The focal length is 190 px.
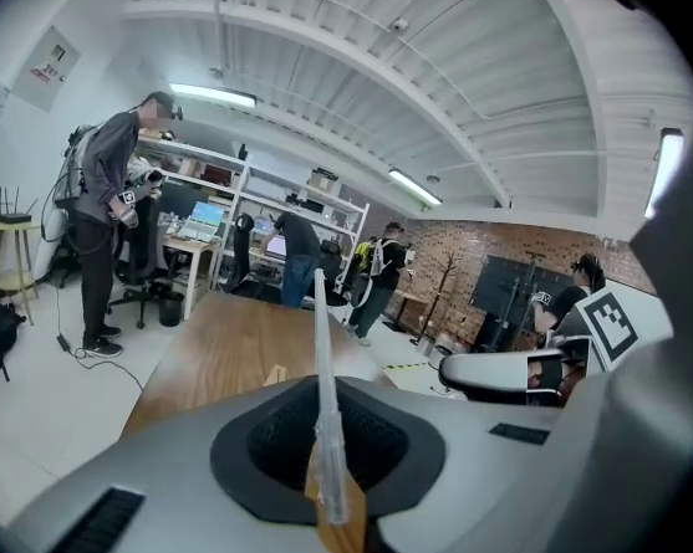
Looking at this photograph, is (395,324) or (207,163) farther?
(395,324)

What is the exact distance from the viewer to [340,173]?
3.327 m

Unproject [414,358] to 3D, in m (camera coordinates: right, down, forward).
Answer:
(1.036, 1.212, 2.624)

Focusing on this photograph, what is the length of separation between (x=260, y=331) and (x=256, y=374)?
20.0cm

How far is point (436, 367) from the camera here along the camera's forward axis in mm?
2464

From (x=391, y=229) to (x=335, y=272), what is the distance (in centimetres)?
103.3

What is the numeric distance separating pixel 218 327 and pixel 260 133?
345.3cm

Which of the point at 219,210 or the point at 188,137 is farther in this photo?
the point at 188,137

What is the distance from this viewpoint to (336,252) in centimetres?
283.9

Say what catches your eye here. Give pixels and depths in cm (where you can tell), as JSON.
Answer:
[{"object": "holder", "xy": [275, 374], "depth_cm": 28.5}, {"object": "card", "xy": [320, 375]}]

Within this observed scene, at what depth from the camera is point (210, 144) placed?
271.9cm

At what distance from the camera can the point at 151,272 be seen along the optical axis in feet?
3.361

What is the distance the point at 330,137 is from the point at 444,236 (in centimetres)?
291.2

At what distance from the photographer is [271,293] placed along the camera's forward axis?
5.759ft

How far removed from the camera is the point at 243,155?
14.383 feet

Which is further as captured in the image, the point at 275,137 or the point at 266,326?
the point at 275,137

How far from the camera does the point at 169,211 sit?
5.099 feet

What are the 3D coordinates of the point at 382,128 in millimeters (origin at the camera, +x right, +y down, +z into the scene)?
(559, -2110, 2308)
